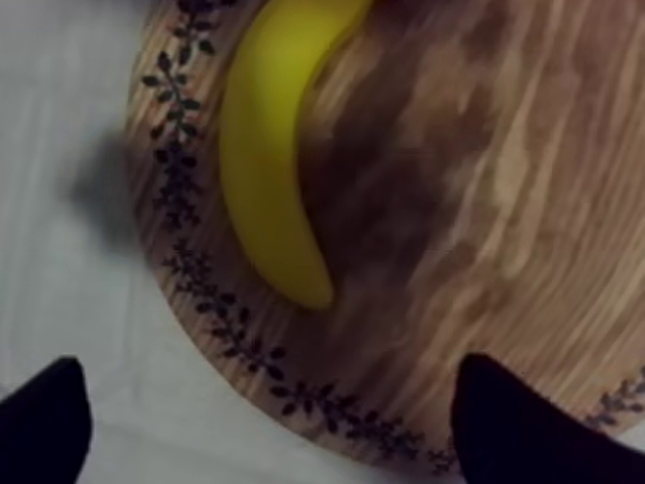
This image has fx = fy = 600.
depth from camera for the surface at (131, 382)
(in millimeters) 288 millimeters
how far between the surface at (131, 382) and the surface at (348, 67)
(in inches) 7.4 inches
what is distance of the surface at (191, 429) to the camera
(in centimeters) 29.1 centimeters
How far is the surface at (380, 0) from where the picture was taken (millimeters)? 237 millimeters
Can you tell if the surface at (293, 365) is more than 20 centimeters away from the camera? Yes
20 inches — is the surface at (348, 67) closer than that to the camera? Yes
